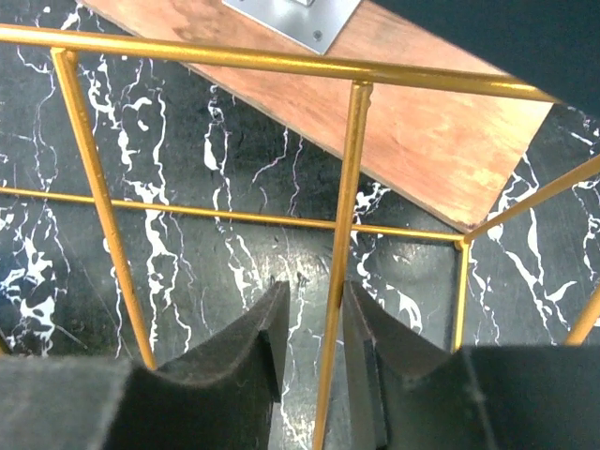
### Report the depth value at pixel (308, 63). No need to be exact.
10 centimetres

### Can you tell how far pixel (160, 313) is from the camera? No need to be exact.
31 centimetres

### How far off is pixel (216, 355) from whoever took this picture? No need to be exact.
8 centimetres

